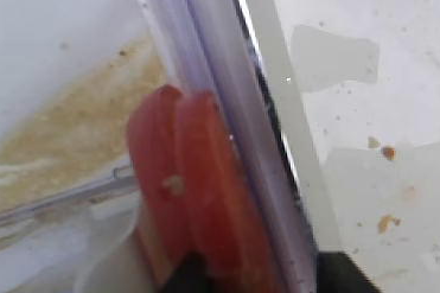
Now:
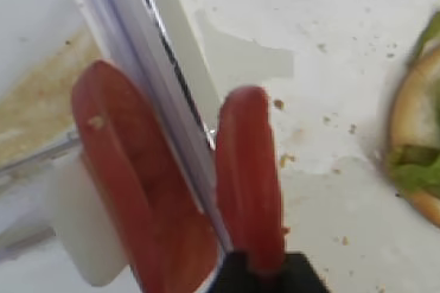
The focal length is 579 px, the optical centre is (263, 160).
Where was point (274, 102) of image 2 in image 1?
[383, 150]
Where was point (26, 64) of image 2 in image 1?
[67, 78]
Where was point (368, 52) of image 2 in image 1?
out of view
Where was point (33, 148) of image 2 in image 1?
[68, 185]
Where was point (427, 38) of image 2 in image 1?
out of view
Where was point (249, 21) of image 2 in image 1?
[366, 44]
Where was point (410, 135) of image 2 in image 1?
out of view
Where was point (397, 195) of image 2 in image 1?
out of view
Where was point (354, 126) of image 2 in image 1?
out of view
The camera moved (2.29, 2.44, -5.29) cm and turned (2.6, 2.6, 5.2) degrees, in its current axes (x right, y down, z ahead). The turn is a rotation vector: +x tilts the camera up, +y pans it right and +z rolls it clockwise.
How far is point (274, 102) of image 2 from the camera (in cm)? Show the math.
Match in image 1: (383, 150)
Lens distortion: small
Corrected for the turn = (383, 150) rotated by (-2.6, -2.6, -5.2) degrees = (356, 167)
Shift in x = 356 - 274 = 82 px
Pixels from centre = 356 - 263 = 93 px
Depth = (focal length * move right - pixels from centre * move ahead) / shift = (579 * 2.29 - 93 * (-5.29)) / 82 = (1325.91 - (-491.97)) / 82 = 1817.88 / 82 = 22.2 cm
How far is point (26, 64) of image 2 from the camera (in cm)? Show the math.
Match in image 1: (67, 78)
Lens distortion: small
Corrected for the turn = (67, 78) rotated by (-2.6, -2.6, -5.2) degrees = (33, 123)
Shift in y = 123 - 64 = 59 px
Pixels from centre = 123 - 160 = -37 px
Depth = (focal length * move down - pixels from centre * move ahead) / shift = (579 * 2.44 - (-37) * (-5.29)) / 59 = (1412.76 - 195.73) / 59 = 1217.03 / 59 = 20.6 cm
